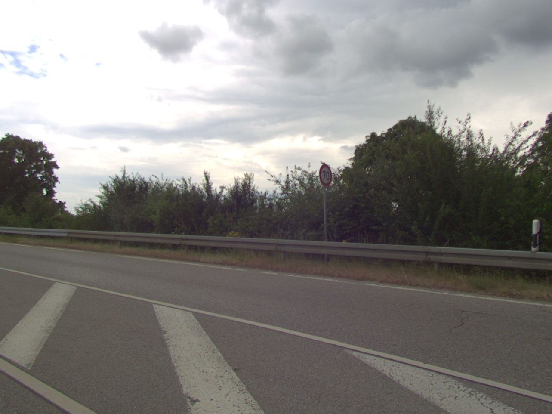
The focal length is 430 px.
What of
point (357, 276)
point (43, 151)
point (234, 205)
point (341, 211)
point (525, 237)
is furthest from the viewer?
point (43, 151)

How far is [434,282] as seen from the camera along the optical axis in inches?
338

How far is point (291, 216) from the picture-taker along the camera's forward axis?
44.4 ft

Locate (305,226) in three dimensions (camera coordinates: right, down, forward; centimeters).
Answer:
(86, 58, 1296)

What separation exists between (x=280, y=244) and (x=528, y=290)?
5.73 m

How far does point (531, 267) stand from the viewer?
8.00m

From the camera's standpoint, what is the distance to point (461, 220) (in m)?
10.6

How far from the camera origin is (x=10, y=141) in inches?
1539

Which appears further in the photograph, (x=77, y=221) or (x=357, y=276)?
(x=77, y=221)

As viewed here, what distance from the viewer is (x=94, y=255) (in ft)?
49.0

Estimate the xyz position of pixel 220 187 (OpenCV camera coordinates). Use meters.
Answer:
(-2.28, -0.78, 17.44)

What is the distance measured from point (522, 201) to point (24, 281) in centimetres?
1098

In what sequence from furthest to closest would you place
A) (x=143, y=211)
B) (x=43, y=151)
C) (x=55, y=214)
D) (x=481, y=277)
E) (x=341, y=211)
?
(x=43, y=151) > (x=55, y=214) > (x=143, y=211) > (x=341, y=211) > (x=481, y=277)

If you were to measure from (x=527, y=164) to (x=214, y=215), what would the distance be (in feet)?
33.6

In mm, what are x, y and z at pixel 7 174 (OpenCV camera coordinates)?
(-23148, -2712, 35603)

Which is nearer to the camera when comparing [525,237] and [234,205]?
[525,237]

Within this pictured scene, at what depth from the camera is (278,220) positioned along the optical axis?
13694 millimetres

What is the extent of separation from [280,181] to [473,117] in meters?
6.34

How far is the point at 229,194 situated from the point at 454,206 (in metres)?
10.6

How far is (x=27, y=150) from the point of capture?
3736cm

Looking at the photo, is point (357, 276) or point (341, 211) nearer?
point (357, 276)

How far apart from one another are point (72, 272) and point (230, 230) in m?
5.79

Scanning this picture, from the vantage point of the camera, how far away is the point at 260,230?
14.6m
